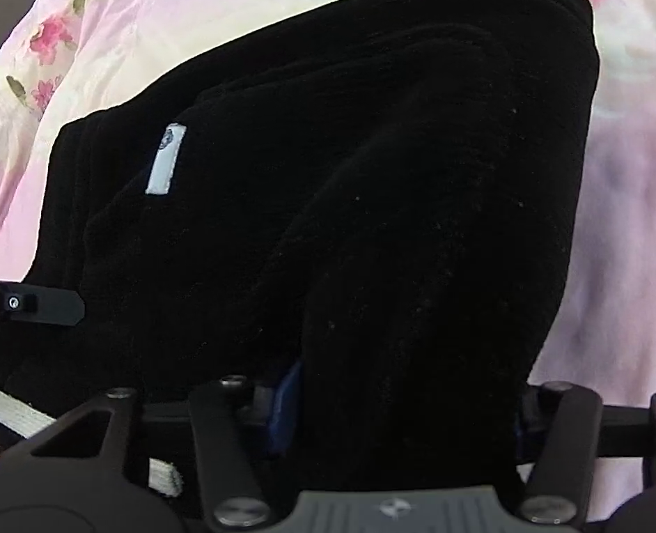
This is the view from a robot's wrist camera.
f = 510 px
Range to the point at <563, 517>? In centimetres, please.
5.4
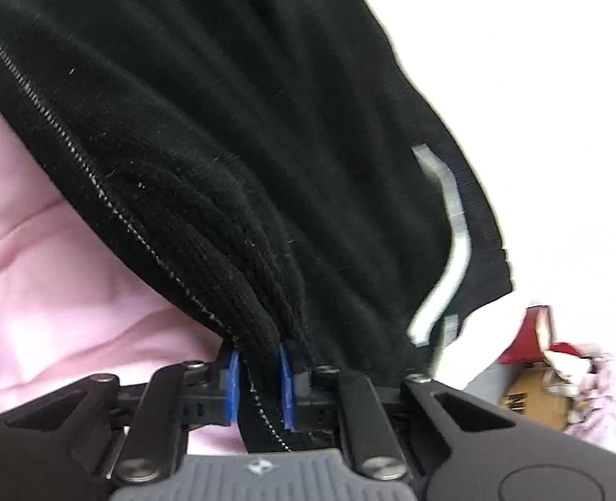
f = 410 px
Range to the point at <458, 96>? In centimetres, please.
57.7
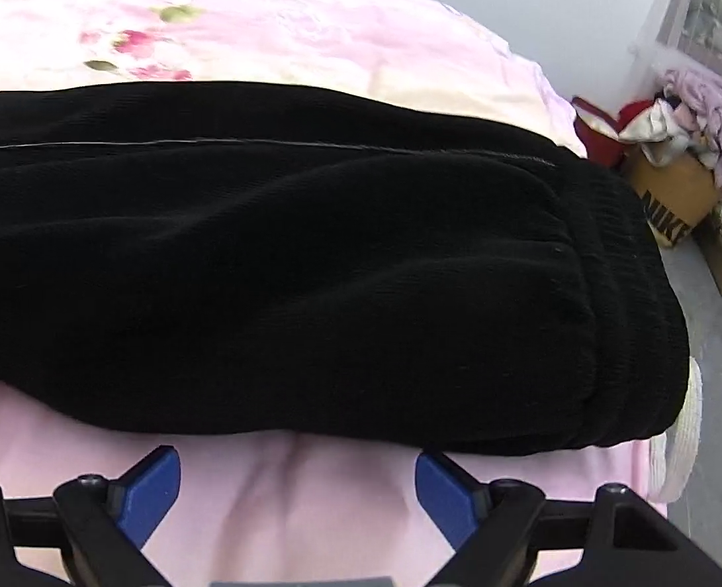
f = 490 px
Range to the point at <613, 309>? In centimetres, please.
19.2
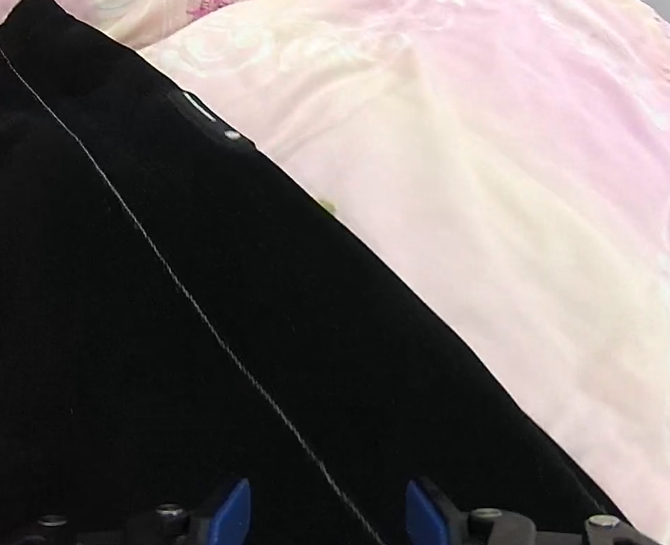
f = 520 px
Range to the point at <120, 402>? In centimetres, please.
17.6
